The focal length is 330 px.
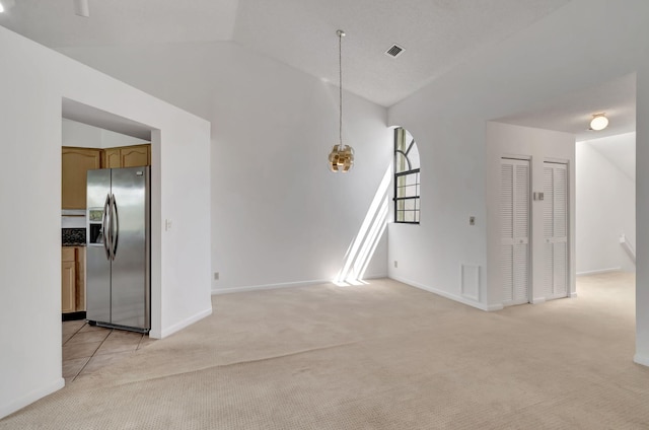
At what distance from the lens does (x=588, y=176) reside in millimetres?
6539

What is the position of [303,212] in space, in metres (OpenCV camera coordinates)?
(-0.36, -0.04, 5.74)

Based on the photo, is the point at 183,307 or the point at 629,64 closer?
the point at 629,64

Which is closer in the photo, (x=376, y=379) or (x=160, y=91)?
(x=376, y=379)

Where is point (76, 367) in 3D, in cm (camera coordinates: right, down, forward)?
(-207, 127, 273)

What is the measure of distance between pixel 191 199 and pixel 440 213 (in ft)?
11.7

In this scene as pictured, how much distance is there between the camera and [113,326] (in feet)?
12.0

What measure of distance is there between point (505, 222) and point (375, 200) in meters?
2.41

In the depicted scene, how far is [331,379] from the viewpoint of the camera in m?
2.53

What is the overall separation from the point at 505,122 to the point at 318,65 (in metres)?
2.98

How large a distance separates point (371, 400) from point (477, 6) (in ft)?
12.8

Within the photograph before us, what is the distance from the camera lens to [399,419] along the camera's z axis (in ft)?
6.70

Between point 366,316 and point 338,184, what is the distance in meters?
2.67

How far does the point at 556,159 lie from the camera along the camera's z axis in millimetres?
4793

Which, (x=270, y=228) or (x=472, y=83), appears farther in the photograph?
(x=270, y=228)

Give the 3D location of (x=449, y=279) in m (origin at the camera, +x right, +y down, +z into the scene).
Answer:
(1.87, 0.96, 4.89)

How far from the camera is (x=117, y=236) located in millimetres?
3539

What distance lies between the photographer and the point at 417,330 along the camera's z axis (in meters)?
3.60

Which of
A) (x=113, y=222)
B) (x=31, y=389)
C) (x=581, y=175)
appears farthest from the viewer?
(x=581, y=175)

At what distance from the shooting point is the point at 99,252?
3.64m

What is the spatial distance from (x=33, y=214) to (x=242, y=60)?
403cm

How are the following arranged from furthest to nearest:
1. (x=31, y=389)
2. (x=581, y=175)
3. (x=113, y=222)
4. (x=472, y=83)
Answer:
1. (x=581, y=175)
2. (x=472, y=83)
3. (x=113, y=222)
4. (x=31, y=389)

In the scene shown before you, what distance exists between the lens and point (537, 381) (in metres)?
2.48
